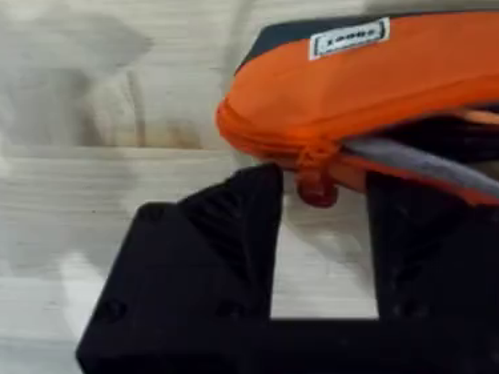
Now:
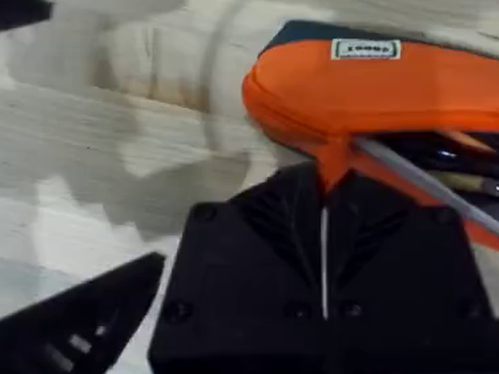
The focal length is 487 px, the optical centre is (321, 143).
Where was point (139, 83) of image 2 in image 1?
[126, 133]
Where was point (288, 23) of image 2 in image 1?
[262, 31]
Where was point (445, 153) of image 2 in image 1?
[474, 139]
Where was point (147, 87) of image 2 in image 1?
[135, 135]
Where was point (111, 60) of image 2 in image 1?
[93, 115]
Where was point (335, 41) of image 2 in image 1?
[314, 38]
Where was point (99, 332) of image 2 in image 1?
moved
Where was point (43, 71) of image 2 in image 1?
[31, 141]
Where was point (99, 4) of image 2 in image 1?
[67, 59]
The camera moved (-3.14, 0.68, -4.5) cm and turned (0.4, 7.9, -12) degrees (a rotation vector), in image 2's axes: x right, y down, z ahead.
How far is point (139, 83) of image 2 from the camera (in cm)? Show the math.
In image 1: (126, 133)
Lens distortion: small
Without the rotation = (126, 133) rotated by (-0.4, -7.9, 12) degrees = (50, 85)
Disparity in x = 50 - 139 = -89 px
Pixels from centre = 50 - 321 = -271 px
Depth = (focal length * move right - pixels from centre * move ahead) / disparity = (487 * (-3.14) - (-271) * (-4.5)) / (-89) = (-1529.18 - 1219.5) / (-89) = -2748.68 / (-89) = 30.9 cm
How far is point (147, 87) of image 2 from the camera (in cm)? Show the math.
In image 1: (135, 135)
Lens distortion: small
Without the rotation = (135, 135) rotated by (-0.4, -7.9, 12) degrees = (60, 90)
Disparity in x = 60 - 147 = -87 px
Pixels from centre = 60 - 321 = -261 px
Depth = (focal length * move right - pixels from centre * move ahead) / disparity = (487 * (-3.14) - (-261) * (-4.5)) / (-87) = (-1529.18 - 1174.5) / (-87) = -2703.68 / (-87) = 31.1 cm
